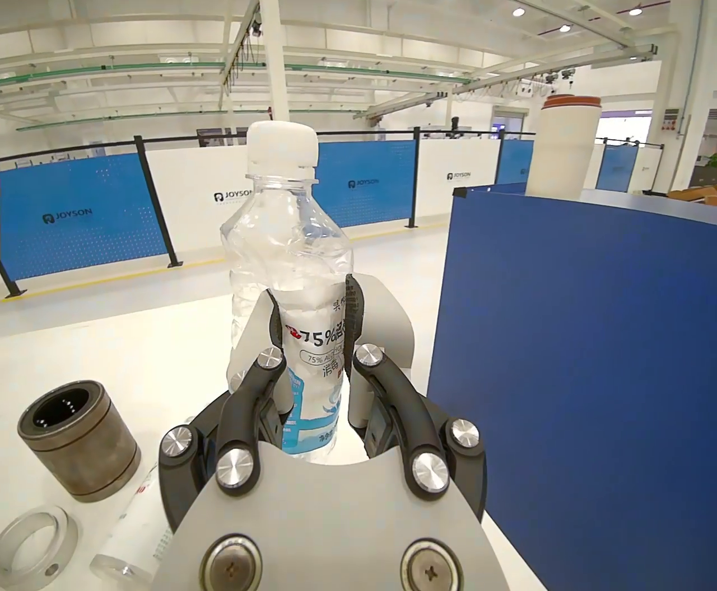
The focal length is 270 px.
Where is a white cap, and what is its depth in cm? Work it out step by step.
Pixel: (280, 148)
Endpoints: (247, 147), (317, 152)
Size in pixels = √((317 − 247)² + (152 − 147)²) = 70 px
Real size ≈ 2.5 cm
Distance = focal length × real size ÷ size in pixels = 270 × 2.5 ÷ 70 = 9.6 cm
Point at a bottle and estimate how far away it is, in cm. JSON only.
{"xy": [282, 245], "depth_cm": 10.3}
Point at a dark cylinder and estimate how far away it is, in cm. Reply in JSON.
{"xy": [73, 427], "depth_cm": 15.3}
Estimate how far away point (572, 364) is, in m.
0.345
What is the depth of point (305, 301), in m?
0.104
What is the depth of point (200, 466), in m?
0.067
